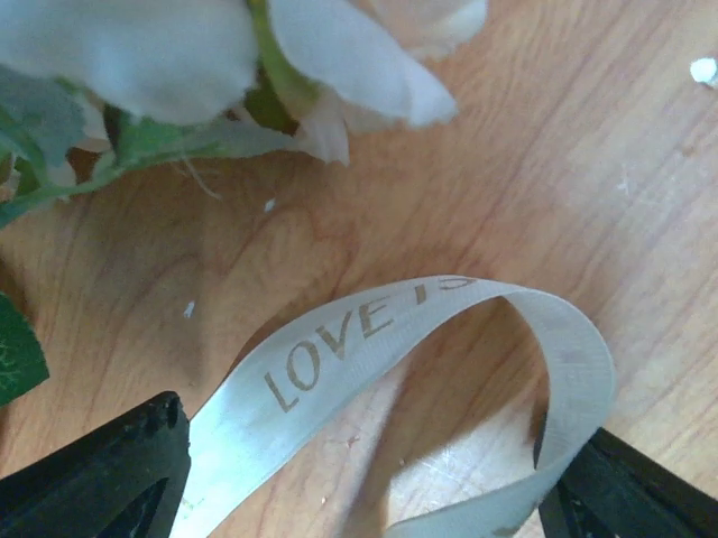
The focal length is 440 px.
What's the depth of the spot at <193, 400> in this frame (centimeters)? 10.7 centimeters
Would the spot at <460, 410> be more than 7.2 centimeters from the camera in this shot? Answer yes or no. yes
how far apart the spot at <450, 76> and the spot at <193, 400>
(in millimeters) 93 millimeters
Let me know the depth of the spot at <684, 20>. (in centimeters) 7.3 centimeters
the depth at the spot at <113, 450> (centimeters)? 6.9 centimeters
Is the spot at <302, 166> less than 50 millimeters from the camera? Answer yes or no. no
